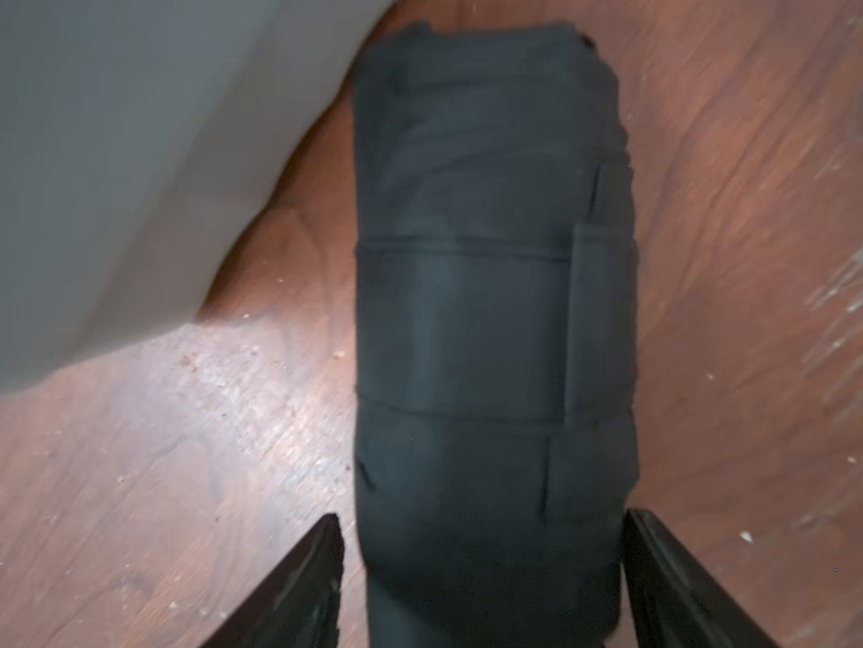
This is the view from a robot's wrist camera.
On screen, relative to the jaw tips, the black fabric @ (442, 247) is higher.
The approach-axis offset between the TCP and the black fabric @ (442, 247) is 0.7 centimetres.
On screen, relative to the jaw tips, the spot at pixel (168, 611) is lower.
